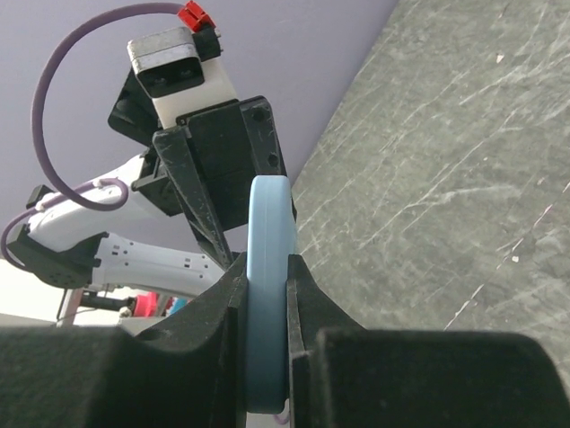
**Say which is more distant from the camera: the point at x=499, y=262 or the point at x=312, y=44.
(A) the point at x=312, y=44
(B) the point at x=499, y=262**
A

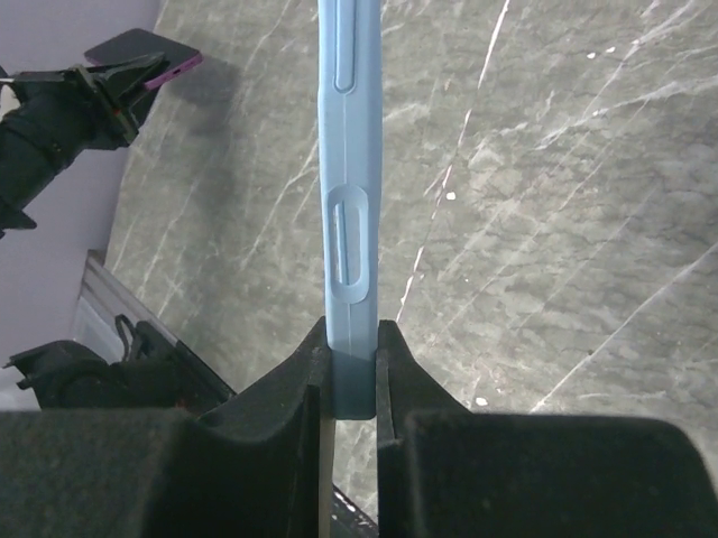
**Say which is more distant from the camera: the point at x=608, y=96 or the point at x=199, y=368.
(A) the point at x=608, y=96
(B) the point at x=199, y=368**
B

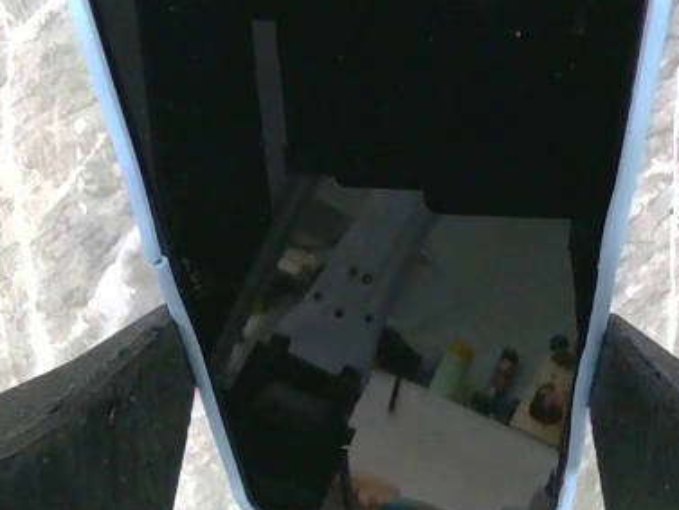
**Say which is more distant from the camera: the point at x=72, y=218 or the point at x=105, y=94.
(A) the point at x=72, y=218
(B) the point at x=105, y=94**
A

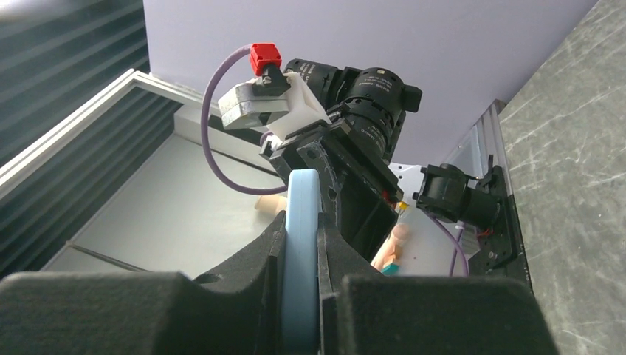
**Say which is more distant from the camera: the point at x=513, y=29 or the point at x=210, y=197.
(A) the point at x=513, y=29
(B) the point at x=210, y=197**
B

